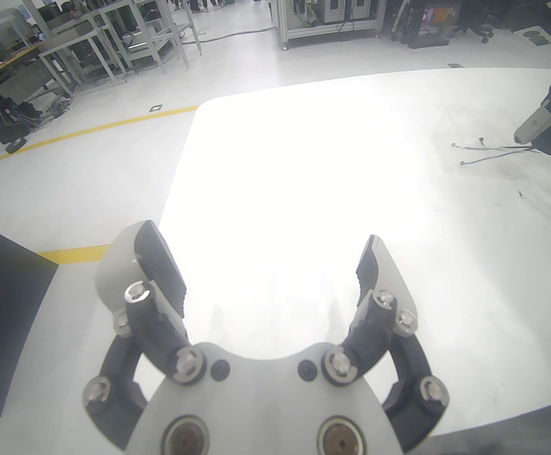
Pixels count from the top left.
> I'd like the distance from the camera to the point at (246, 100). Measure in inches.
Close to 18.3 in.
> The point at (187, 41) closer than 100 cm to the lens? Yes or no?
no
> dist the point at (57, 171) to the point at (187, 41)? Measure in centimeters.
Just about 307.0 cm.
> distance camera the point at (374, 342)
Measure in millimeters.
66 mm from the camera.
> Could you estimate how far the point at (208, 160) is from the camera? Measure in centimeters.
Depth: 35.7 cm.
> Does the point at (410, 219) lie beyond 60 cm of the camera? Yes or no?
no
